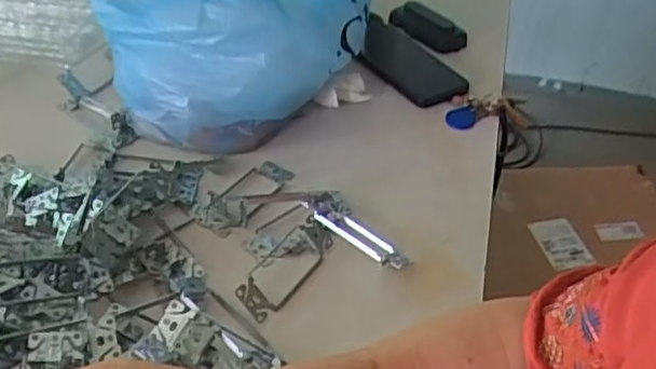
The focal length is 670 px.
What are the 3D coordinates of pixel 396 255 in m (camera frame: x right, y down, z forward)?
(0.057, 0.059, 0.563)

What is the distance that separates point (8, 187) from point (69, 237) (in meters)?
0.088

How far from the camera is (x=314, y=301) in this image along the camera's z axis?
1.790 ft

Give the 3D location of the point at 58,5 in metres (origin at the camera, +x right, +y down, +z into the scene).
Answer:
(-0.322, -0.214, 0.806)

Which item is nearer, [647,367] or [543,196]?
[647,367]

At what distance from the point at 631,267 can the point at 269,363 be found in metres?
0.245

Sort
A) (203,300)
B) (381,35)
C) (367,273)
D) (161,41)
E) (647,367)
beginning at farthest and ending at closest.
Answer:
(381,35)
(161,41)
(367,273)
(203,300)
(647,367)

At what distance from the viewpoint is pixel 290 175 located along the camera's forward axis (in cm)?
65.2

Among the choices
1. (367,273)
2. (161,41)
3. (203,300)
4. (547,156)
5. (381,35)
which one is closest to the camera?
(203,300)

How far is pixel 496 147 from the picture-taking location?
69.0 centimetres

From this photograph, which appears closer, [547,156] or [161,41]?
[161,41]

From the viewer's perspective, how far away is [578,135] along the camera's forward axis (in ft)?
6.151

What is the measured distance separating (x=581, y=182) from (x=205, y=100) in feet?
2.477

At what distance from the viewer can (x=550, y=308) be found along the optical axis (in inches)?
16.83

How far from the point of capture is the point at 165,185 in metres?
0.592

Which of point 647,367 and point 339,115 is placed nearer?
point 647,367

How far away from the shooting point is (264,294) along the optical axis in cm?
52.5

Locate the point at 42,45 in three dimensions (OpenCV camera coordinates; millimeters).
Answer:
(-311, -151, 732)

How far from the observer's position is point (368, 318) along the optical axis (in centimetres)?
54.9

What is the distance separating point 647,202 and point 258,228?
0.823 m

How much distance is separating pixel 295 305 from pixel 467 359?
16.6 cm

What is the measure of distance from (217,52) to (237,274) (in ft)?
0.707

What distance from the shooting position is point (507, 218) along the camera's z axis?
110.1cm
